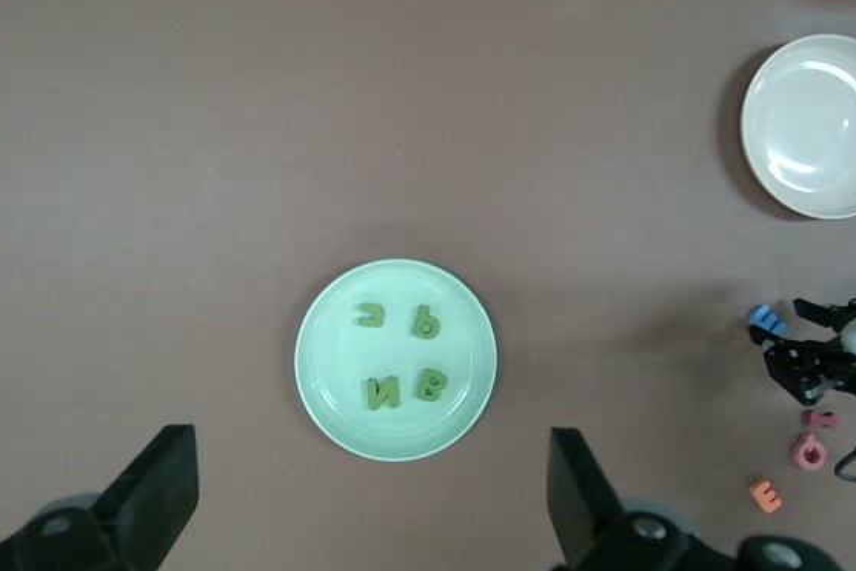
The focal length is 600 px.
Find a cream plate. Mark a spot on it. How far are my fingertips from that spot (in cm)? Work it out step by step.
Where the fingertips would meet: pixel (372, 461), depth: about 16.4 cm
Cream plate: pixel (821, 105), depth: about 65.8 cm
Ahead = object depth - fingertip depth = 65.8 - 16.4 = 49.4 cm
Right of the fingertips: about 46.8 cm
Down from the fingertips: about -20.7 cm
Straight-line distance = sqrt(ahead^2 + right^2 + down^2) = sqrt(49.4^2 + 46.8^2 + (-20.7)^2) = 71.1 cm
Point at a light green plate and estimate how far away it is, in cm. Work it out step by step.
Pixel: (396, 348)
Edges: (324, 432), (467, 289)
Span in the image = sqrt((467 - 324)^2 + (432 - 289)^2) = 202 px
True span: about 19.9 cm
Distance from the camera = focal length * true span / span in the image = 600 * 19.9 / 202 = 59.1 cm
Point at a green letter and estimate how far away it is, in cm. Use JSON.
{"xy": [433, 379], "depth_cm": 60.7}
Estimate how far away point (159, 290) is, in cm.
59.5
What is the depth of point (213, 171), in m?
0.602
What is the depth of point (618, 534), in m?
0.104
